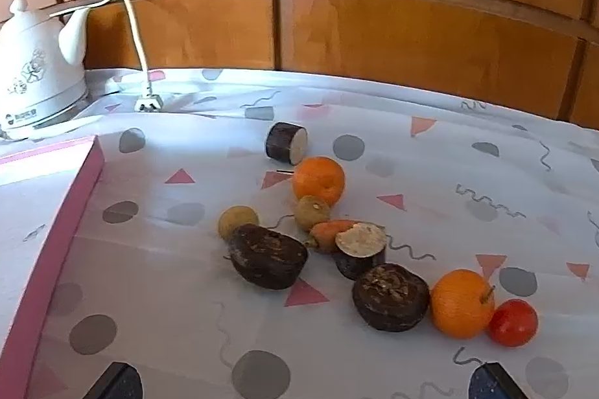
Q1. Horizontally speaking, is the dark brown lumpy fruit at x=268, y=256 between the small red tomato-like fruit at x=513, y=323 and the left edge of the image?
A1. Yes.

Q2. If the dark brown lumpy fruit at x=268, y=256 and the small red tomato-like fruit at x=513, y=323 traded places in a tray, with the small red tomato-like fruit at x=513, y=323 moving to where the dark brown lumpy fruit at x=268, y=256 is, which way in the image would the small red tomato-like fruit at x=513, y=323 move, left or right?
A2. Left.

